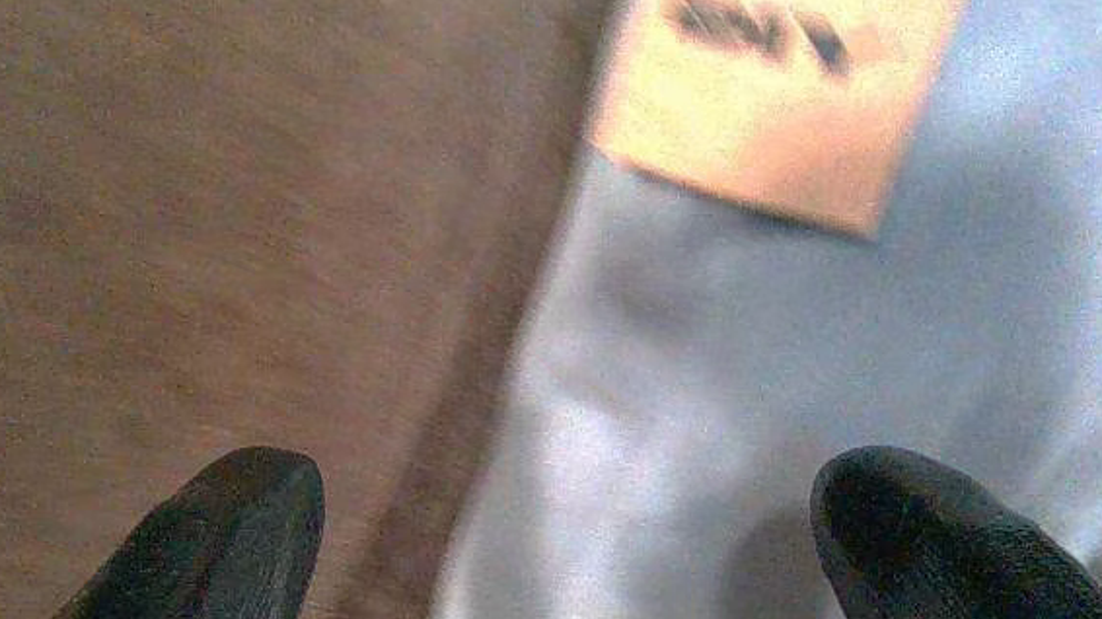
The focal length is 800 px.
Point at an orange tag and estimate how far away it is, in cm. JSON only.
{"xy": [787, 76], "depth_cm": 11.2}
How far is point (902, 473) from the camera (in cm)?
8.8
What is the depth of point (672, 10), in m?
0.116
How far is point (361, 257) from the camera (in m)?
0.171
